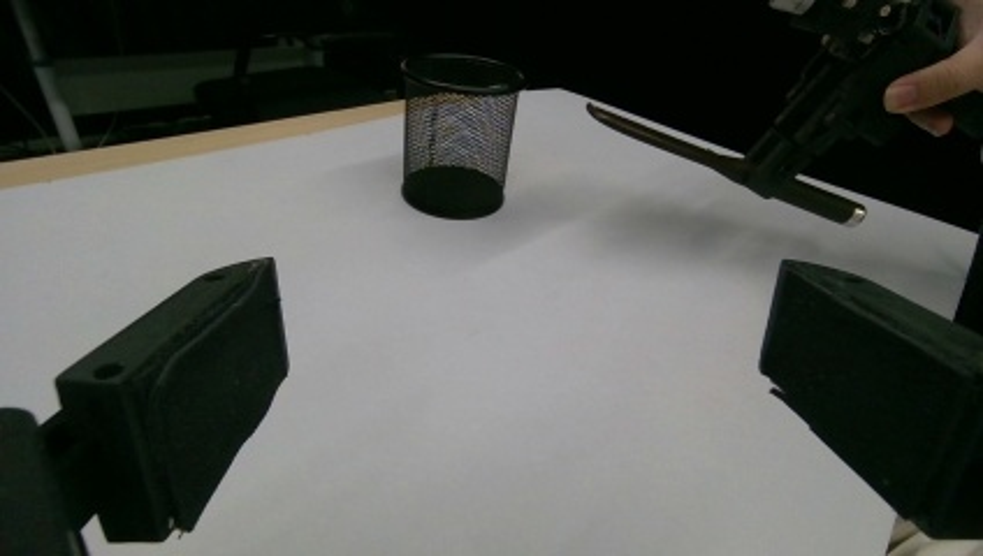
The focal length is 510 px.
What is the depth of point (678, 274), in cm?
35.9
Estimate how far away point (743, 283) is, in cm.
35.8
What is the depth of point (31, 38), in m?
1.21
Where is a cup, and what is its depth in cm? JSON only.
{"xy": [453, 144], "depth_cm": 34.9}
